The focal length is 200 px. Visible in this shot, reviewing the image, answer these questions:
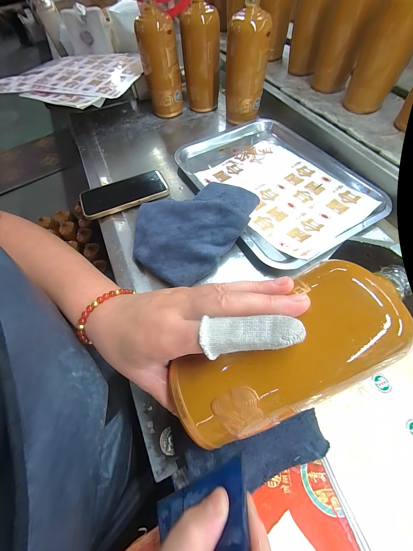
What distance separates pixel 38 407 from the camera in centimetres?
13.0

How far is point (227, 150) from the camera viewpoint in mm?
461

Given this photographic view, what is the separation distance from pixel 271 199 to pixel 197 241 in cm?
18.2

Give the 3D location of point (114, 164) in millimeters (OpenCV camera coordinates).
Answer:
(-209, -252, 464)

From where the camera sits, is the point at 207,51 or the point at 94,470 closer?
the point at 94,470

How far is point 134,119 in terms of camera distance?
0.55m

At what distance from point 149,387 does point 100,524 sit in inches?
6.08

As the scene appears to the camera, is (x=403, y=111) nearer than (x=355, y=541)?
No

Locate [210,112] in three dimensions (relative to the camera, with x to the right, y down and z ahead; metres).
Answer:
(0.011, -0.439, 0.550)

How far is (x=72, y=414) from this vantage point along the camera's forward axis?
0.15m

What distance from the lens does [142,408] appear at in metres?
0.22

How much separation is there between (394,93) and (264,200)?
0.42 m

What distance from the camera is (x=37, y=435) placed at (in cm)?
12.5

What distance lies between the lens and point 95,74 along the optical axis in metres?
0.51

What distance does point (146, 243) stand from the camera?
308 mm

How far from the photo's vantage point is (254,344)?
118mm

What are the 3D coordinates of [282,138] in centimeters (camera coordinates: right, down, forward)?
(17.1, -31.1, 46.2)

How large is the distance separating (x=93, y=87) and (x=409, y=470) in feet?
2.65

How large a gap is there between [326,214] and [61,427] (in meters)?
0.43

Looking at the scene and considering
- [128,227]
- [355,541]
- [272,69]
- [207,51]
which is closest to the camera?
[355,541]

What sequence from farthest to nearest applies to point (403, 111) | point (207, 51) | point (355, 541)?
1. point (207, 51)
2. point (403, 111)
3. point (355, 541)

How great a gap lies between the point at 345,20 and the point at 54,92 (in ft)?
2.17

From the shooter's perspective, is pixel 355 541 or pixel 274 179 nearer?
pixel 355 541
